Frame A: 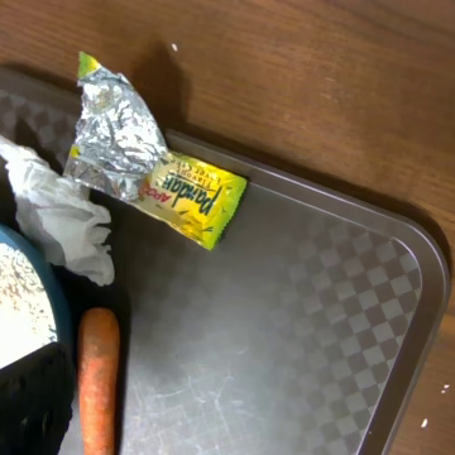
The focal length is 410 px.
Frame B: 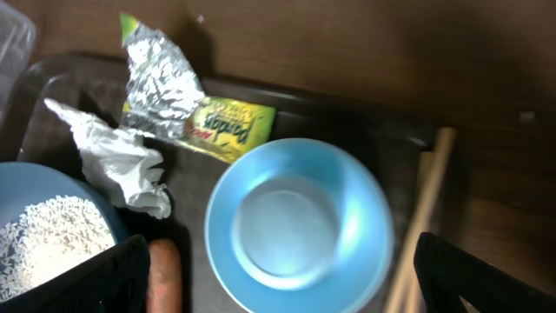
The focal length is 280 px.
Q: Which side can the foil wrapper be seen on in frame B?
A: Left
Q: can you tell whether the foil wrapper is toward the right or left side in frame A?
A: Left
